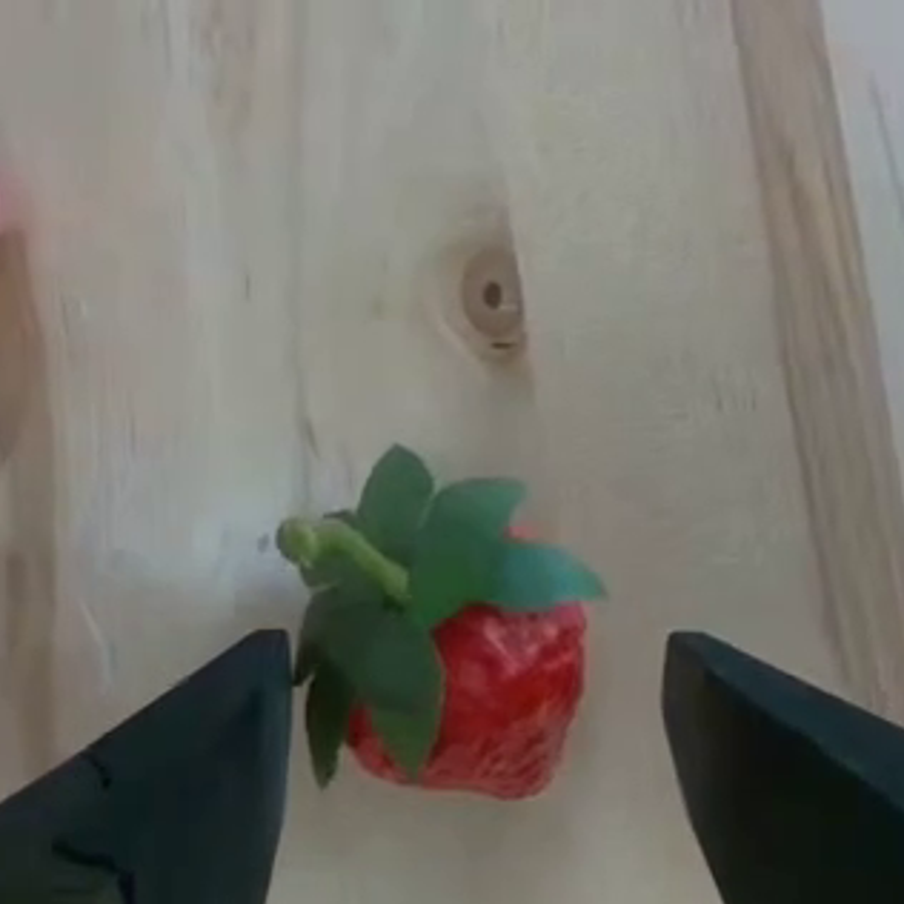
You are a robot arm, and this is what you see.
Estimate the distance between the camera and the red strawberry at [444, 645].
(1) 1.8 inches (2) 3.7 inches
2
